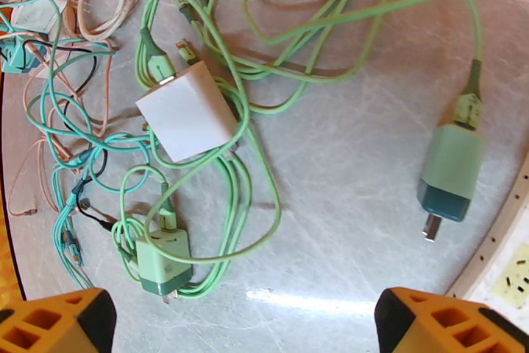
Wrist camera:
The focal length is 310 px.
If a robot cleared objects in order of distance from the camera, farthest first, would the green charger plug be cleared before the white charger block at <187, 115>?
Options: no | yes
no
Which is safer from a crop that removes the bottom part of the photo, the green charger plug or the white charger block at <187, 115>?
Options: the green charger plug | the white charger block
the white charger block
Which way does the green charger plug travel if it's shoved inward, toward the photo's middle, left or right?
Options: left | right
left
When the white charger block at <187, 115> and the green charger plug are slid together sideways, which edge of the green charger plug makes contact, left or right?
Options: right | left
left
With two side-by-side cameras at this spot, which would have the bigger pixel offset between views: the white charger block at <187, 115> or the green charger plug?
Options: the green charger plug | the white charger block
the green charger plug
